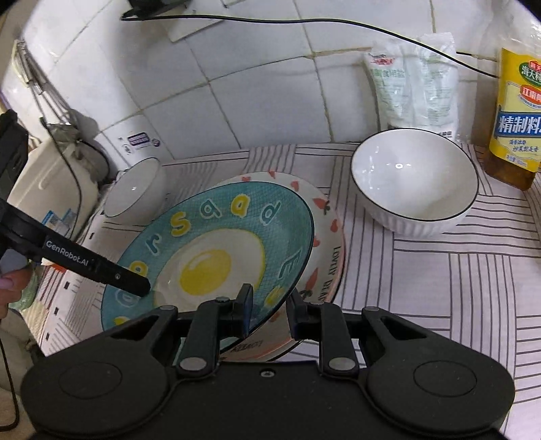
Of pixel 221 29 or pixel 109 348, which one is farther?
pixel 221 29

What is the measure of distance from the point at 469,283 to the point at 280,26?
331 mm

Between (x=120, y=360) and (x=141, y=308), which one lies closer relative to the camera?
(x=120, y=360)

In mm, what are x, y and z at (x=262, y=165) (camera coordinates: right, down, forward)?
(-7, -97, 346)

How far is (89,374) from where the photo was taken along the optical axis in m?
0.04

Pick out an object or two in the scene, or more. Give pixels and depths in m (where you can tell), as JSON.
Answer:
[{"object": "yellow-labelled bottle", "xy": [517, 114]}, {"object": "large bowl", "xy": [135, 193]}, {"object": "blue plate", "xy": [210, 257], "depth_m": 0.220}]

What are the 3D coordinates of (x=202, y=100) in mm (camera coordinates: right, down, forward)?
(-99, -204, 334)

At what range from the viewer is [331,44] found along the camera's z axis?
0.22 metres

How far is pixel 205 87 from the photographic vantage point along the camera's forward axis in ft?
1.03

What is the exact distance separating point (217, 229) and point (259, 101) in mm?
202

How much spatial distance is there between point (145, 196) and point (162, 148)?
0.590 ft

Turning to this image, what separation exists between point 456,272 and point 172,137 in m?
0.47

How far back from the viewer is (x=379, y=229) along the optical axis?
0.23 m

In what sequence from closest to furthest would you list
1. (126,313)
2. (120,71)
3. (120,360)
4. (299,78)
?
(120,360)
(126,313)
(299,78)
(120,71)

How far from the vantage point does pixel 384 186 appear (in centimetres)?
23.0

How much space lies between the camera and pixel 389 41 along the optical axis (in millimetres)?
188

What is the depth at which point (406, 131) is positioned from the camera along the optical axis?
0.21m

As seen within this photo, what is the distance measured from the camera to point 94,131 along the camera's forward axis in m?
0.43
